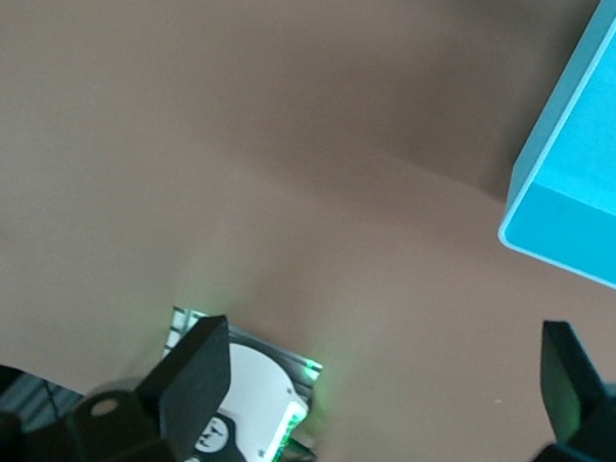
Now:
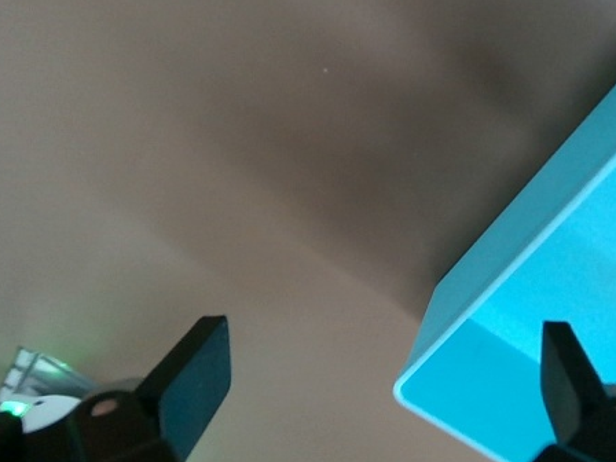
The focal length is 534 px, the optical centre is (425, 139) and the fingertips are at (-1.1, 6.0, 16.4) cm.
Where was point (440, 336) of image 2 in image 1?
[522, 187]
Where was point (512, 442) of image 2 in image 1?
[614, 272]
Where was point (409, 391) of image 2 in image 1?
[512, 236]
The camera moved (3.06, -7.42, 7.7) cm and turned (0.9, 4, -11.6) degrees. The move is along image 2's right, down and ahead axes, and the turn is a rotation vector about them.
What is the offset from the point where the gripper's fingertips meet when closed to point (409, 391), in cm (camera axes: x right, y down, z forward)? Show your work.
Same point in image 1: (512, 236)
Lens distortion: small
With the camera's turn undone = (512, 236) rotated by (-0.9, -4, 11.6) degrees = (453, 256)
Disparity in y = 256 - 391 = -135 px
Pixels from centre = 256 - 139 = 117 px
Depth = (focal length * move down - pixels from centre * move ahead) / disparity = (534 * (-7.42) - 117 * 7.7) / (-135) = (-3962.28 - 900.9) / (-135) = -4863.18 / (-135) = 36.0 cm
Right of the camera = (x - centre x) * depth / focal length = (409 - 425) * 36.0 / 534 = -1.1 cm
Down from the camera = (y - centre y) * depth / focal length = (391 - 139) * 36.0 / 534 = 17.0 cm
Offset = (right, down, depth) - fingertips = (-1.1, 17.0, 36.0) - (-1.1, 6.0, 16.4) = (0.0, 11.0, 19.6) cm
Between the fingers? no
